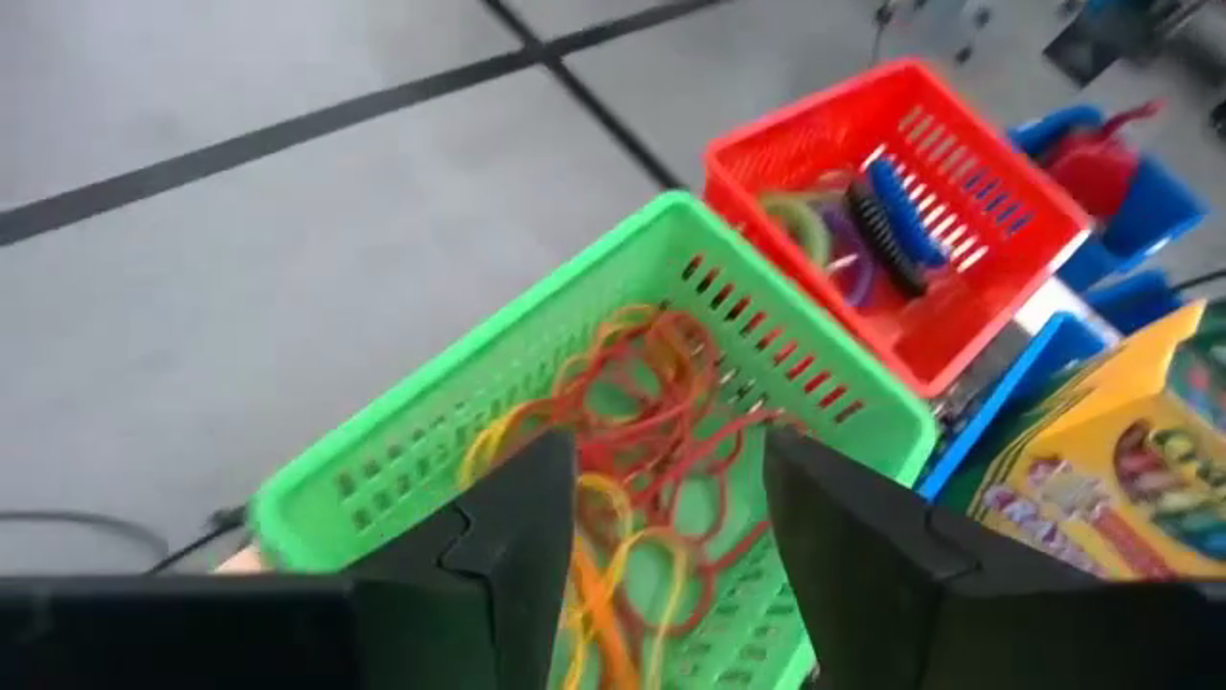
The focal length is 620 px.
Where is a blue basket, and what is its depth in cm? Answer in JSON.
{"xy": [1163, 211], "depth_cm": 161.8}
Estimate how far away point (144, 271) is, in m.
1.161
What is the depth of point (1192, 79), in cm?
286.5
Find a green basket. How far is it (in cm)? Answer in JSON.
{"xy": [368, 480], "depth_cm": 16.1}
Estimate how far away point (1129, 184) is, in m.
1.694
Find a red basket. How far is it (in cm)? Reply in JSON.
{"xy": [1006, 223], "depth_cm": 27.8}
